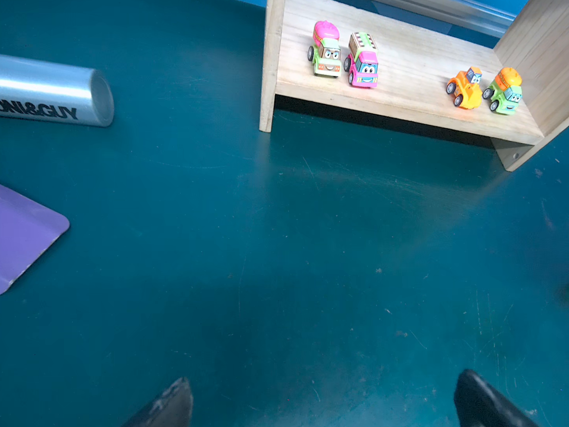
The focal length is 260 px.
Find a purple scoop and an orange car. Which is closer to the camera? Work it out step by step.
Purple scoop: at (18, 224), depth ≈ 20.1 cm
Orange car: at (463, 87), depth ≈ 32.7 cm
Depths: 20.1 < 32.7
Closer to the camera: purple scoop
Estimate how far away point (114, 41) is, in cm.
31.8
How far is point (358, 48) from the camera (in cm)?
27.7
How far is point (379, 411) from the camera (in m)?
0.214
